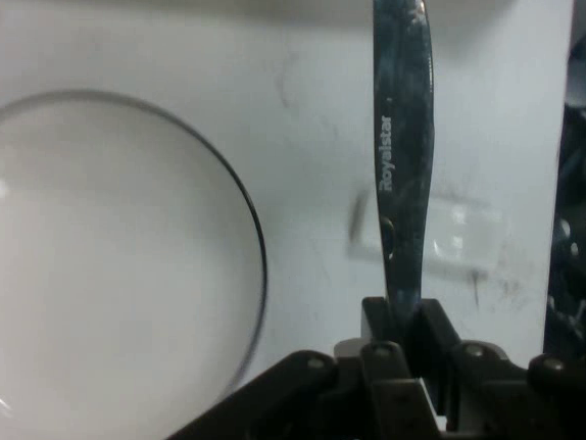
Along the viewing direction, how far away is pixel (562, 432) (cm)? 9.8 centimeters.
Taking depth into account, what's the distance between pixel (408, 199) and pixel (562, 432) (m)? The distance is about 0.078 meters.
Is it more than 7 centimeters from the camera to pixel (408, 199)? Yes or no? yes
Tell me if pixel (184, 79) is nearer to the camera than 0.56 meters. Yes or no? yes
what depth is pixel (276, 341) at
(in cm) I'd say 31.2 centimeters.
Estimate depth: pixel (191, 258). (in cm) I'd say 31.5 centimeters.
